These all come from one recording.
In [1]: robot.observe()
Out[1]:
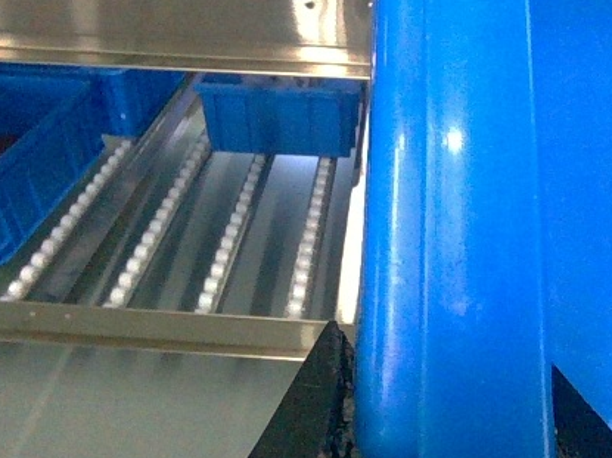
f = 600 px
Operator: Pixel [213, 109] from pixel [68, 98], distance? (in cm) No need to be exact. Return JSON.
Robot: {"value_cm": 33}
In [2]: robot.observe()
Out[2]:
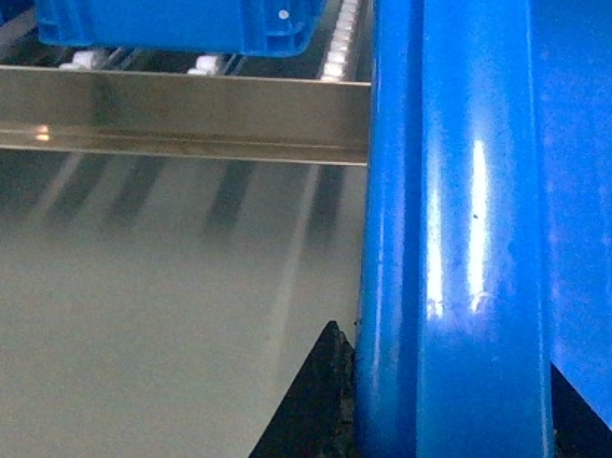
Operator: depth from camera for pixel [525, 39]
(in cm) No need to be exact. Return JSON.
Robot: {"value_cm": 8}
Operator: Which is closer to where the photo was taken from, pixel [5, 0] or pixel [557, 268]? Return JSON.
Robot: {"value": "pixel [557, 268]"}
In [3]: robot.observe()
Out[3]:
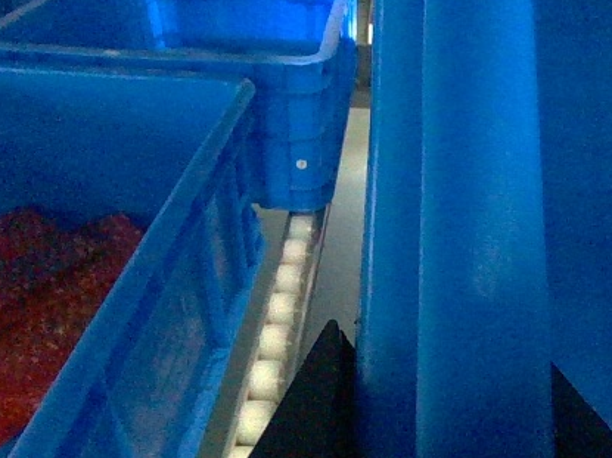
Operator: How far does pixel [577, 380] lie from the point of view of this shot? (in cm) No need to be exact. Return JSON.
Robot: {"value_cm": 22}
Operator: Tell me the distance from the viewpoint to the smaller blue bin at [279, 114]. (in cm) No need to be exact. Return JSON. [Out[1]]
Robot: {"value_cm": 124}
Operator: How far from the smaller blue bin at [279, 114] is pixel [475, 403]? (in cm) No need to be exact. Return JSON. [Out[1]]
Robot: {"value_cm": 120}
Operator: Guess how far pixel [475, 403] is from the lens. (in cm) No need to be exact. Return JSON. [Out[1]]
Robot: {"value_cm": 7}
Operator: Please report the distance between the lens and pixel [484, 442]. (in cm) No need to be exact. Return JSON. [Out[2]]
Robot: {"value_cm": 7}
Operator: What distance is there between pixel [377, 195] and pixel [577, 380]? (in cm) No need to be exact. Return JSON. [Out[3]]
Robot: {"value_cm": 16}
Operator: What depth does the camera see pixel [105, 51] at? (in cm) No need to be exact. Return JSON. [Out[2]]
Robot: {"value_cm": 75}
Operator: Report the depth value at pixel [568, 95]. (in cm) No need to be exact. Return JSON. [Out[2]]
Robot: {"value_cm": 25}
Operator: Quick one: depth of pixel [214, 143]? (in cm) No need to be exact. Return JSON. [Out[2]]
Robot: {"value_cm": 68}
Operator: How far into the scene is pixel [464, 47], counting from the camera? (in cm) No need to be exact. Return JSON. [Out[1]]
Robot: {"value_cm": 8}
